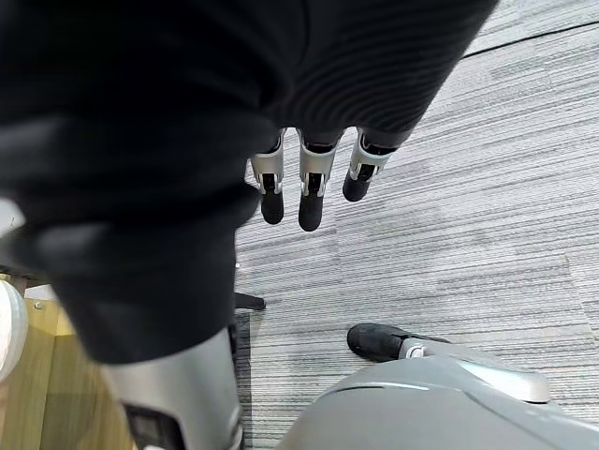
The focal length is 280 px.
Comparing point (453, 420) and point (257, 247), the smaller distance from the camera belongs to point (453, 420).
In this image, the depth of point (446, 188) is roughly 56.1 cm.
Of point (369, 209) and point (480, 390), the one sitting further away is point (369, 209).
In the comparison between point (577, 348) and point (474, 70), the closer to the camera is point (577, 348).
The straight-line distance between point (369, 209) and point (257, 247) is 27.1 cm.
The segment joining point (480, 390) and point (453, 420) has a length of 3.8 cm.
